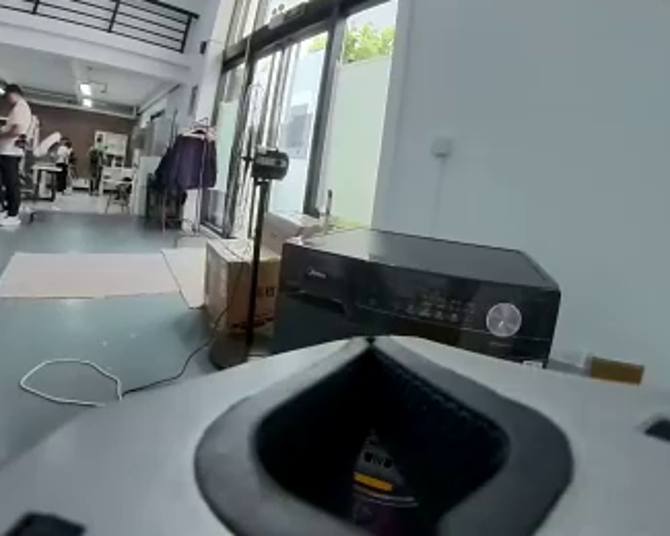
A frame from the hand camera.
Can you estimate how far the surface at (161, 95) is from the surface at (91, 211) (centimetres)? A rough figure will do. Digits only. 278
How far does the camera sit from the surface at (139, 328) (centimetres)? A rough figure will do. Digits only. 179
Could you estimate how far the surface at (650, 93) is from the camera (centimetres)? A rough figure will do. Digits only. 68
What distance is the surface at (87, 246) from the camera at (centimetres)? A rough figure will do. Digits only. 299
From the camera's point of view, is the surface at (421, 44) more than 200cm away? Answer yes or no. No
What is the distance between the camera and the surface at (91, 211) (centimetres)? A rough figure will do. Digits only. 474
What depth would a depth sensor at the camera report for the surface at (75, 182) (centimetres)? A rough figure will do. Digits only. 560
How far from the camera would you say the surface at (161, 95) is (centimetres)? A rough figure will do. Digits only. 550
